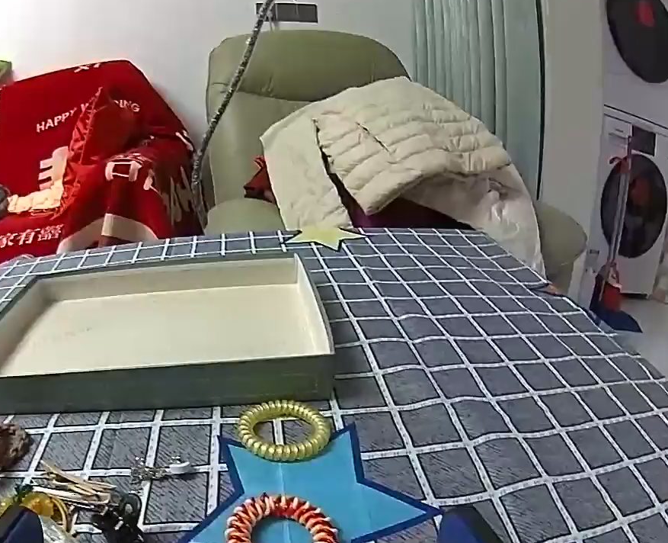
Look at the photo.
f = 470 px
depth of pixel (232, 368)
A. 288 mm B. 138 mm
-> A
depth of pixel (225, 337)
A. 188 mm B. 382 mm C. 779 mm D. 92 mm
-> B
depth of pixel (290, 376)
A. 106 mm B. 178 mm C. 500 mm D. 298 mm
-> D
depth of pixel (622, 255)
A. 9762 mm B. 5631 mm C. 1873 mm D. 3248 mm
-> C
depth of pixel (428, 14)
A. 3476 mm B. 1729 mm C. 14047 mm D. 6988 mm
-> B
